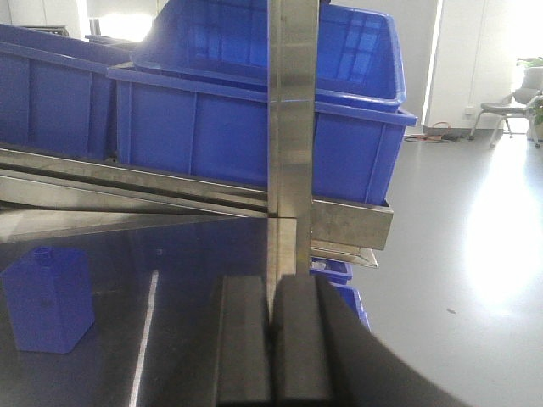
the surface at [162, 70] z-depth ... 64 centimetres
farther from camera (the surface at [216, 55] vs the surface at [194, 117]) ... the surface at [216, 55]
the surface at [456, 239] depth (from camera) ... 209 centimetres
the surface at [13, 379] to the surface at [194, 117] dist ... 44 centimetres
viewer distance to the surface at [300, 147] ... 60 centimetres
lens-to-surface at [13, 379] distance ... 30 centimetres
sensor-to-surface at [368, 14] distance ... 90 centimetres
